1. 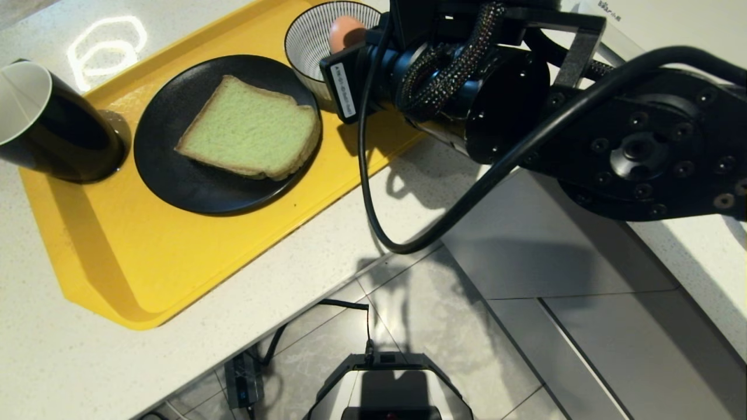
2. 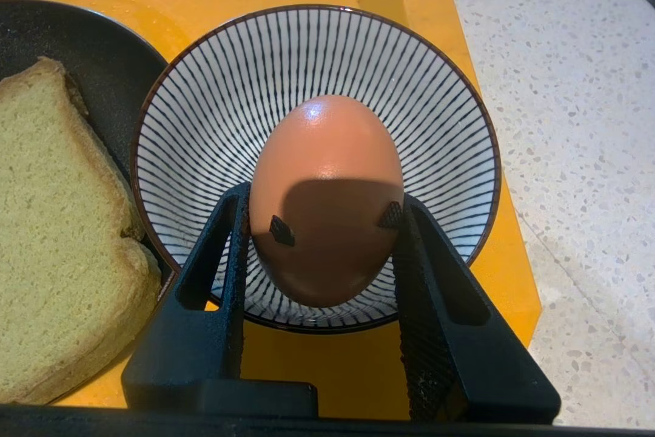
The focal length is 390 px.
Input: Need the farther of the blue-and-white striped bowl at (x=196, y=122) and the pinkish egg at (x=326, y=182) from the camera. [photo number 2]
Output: The blue-and-white striped bowl.
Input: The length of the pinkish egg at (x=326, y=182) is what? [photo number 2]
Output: 6.0 cm.
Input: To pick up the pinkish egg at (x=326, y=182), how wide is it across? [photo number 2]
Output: 3.6 cm.
